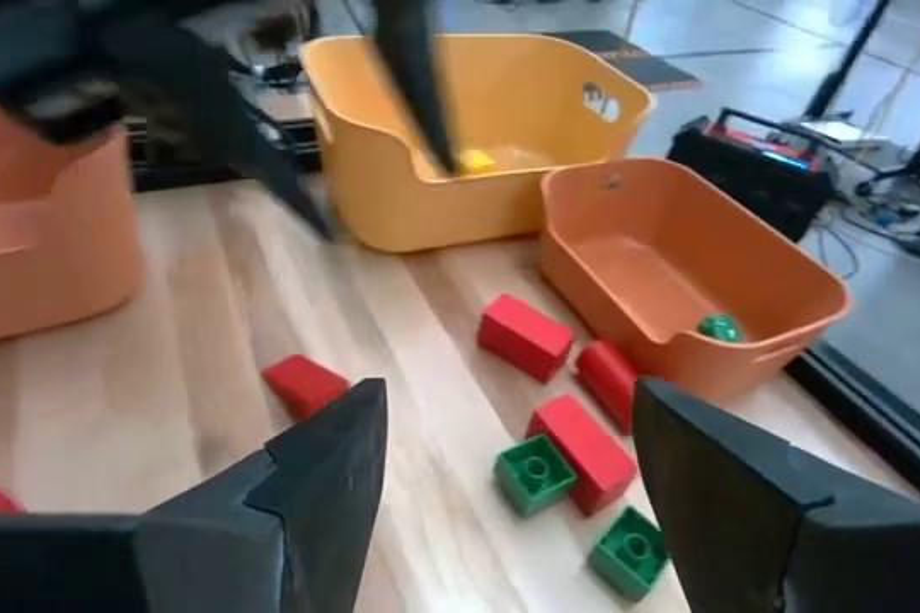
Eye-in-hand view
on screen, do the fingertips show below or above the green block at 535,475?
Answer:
above
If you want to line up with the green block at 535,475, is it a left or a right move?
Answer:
right
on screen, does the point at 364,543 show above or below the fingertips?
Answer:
below
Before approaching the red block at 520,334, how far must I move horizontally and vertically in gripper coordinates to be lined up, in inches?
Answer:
right: 1.2, down: 3.6
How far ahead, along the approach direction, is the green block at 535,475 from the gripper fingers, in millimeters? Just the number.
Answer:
154
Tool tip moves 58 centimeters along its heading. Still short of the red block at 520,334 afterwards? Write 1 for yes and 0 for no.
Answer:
0
